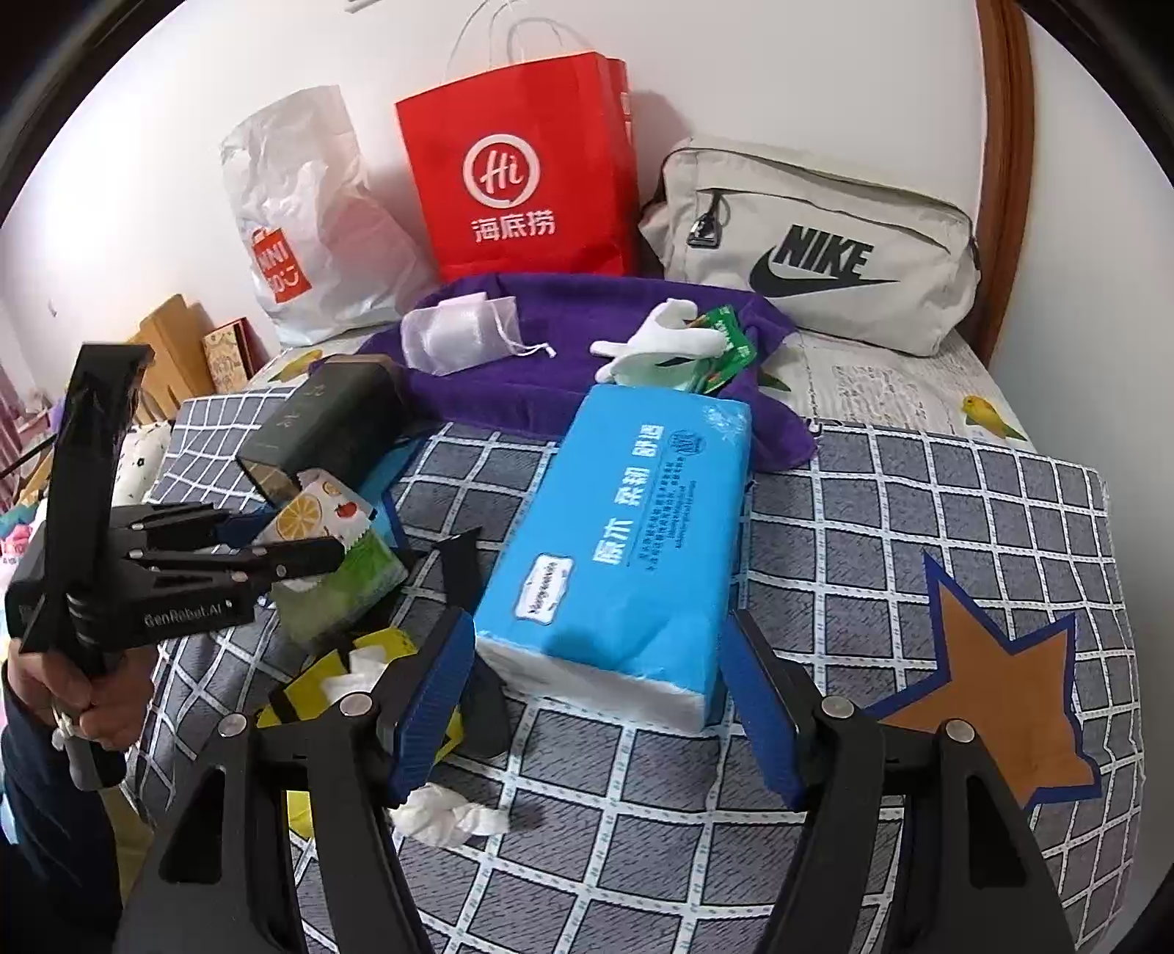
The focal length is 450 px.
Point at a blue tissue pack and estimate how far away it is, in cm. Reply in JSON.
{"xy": [605, 601], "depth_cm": 15.3}
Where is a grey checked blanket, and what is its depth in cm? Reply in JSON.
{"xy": [646, 839], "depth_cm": 13.9}
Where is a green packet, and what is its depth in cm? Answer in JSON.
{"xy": [739, 352], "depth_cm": 29.5}
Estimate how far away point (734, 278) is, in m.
0.372
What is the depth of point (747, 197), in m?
0.334
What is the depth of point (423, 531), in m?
0.259
